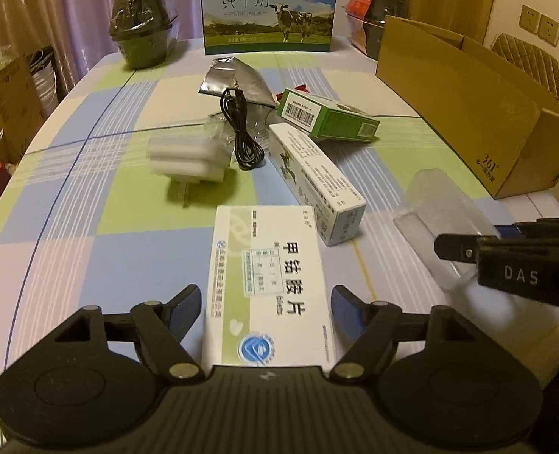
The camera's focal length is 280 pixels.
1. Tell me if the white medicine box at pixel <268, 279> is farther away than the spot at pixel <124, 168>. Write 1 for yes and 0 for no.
0
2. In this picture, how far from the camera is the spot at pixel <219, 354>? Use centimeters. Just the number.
12.3
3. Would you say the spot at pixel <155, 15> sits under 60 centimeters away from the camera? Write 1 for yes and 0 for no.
1
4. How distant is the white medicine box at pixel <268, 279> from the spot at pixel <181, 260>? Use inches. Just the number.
3.4
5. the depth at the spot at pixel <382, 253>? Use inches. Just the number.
8.6
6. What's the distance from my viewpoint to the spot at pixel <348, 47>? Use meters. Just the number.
0.590
